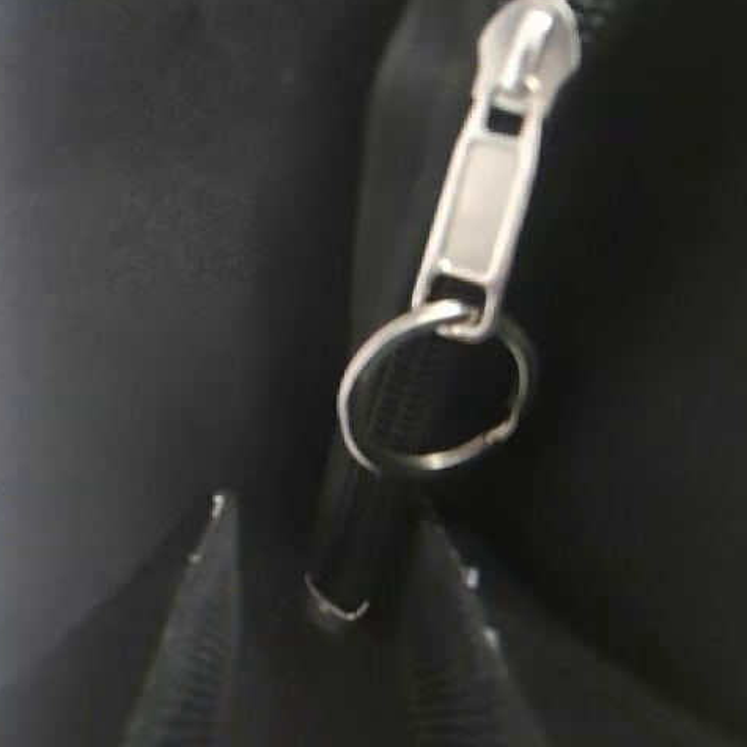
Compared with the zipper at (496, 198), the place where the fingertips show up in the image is lower.
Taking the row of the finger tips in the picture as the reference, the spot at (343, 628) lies below it.
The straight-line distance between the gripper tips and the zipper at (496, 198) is 6.2 cm.
